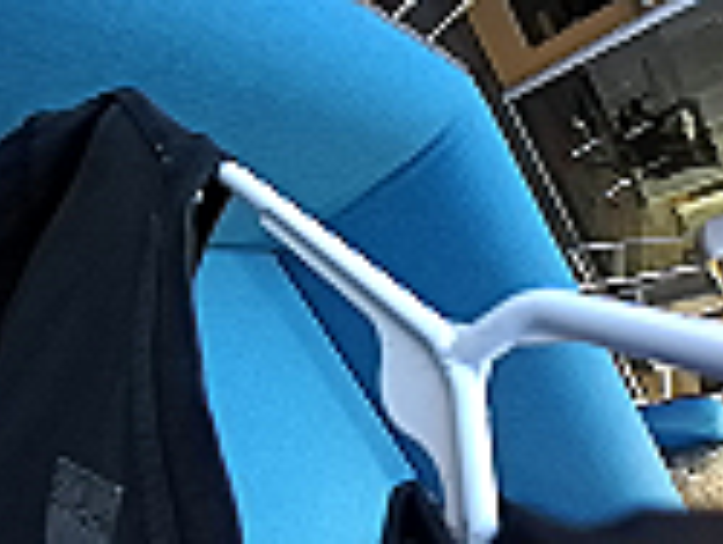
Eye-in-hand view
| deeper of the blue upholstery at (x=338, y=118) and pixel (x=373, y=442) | pixel (x=373, y=442) |
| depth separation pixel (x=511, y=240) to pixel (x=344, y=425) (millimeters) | 97 |
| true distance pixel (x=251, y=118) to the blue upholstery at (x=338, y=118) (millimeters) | 91 |
